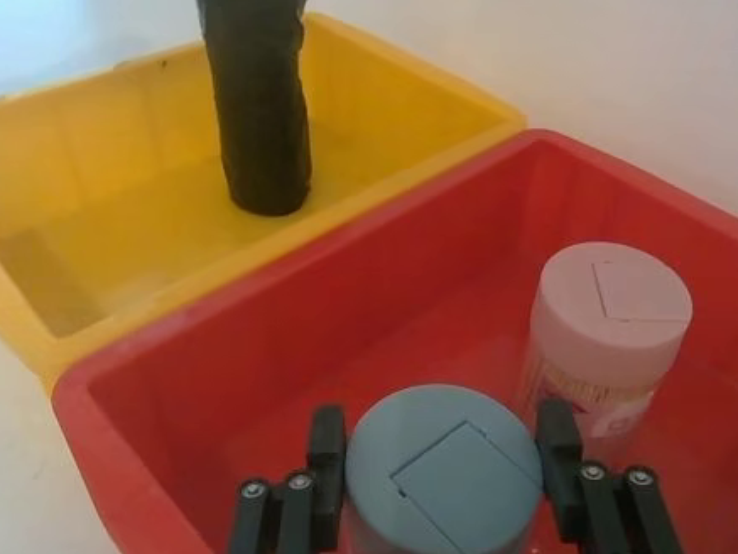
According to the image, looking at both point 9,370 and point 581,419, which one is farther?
point 9,370

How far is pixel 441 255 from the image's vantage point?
0.291 metres

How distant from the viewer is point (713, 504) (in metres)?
0.234

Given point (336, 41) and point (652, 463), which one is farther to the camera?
point (336, 41)

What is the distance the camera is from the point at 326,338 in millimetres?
267

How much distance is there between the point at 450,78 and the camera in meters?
0.342

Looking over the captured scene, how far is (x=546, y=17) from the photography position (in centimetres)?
35.2

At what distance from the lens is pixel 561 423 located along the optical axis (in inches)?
6.30

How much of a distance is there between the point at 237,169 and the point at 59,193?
0.323ft

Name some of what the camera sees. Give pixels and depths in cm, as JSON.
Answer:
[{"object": "pink label", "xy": [615, 421], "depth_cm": 21.0}, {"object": "grey-lidded container", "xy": [443, 470], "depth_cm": 15.6}]

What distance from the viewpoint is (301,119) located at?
33.7 cm

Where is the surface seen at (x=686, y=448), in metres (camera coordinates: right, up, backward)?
(0.123, -0.066, -0.249)

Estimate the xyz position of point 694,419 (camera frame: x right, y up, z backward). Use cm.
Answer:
(13.0, -5.7, -25.7)

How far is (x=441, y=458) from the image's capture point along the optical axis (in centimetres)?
15.8

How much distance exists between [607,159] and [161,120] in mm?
241

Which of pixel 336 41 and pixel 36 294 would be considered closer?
pixel 36 294

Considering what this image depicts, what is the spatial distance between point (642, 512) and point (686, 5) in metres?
0.249

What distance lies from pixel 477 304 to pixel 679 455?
0.352 ft
